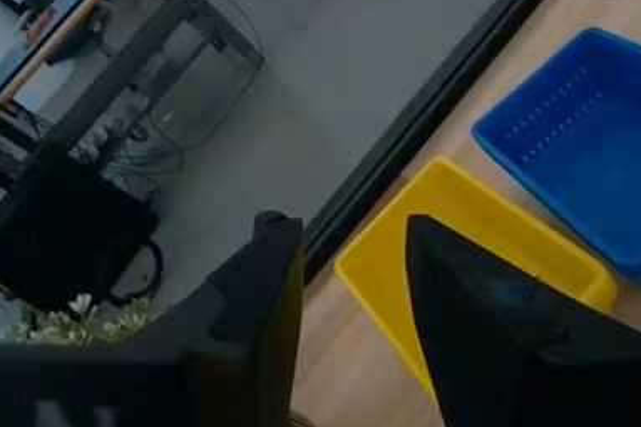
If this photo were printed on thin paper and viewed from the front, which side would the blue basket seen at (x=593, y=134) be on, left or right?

right

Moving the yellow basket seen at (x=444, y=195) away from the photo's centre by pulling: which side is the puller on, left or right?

right

